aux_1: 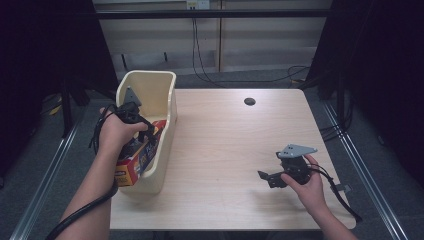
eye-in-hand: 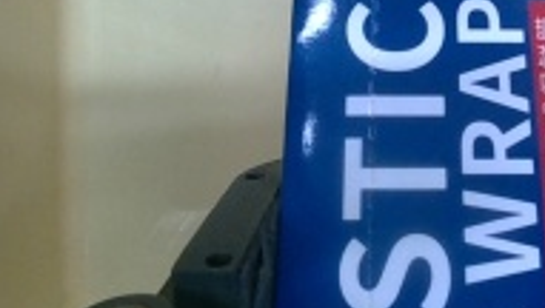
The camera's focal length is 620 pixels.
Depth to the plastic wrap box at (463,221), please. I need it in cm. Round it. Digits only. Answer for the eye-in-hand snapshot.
8
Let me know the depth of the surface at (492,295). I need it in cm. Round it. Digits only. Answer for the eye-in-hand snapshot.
8
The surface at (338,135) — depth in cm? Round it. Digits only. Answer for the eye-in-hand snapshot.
9
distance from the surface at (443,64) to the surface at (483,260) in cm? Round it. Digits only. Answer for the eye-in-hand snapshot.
3
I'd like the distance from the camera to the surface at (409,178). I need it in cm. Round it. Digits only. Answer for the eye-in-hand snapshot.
8
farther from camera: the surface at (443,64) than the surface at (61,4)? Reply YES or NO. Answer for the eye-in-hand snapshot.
NO
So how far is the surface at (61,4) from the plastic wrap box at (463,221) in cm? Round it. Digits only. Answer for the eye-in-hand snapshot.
17
